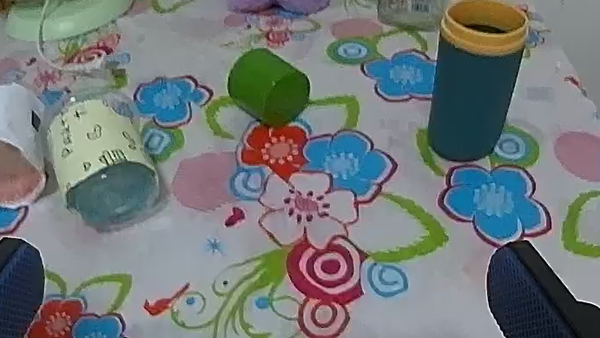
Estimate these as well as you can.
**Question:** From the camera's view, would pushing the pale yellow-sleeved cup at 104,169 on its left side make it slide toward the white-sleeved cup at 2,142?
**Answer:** No

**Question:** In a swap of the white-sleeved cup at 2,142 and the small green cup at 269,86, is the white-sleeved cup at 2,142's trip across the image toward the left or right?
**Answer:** Right

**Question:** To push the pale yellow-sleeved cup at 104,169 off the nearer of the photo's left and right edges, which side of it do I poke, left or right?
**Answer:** Right

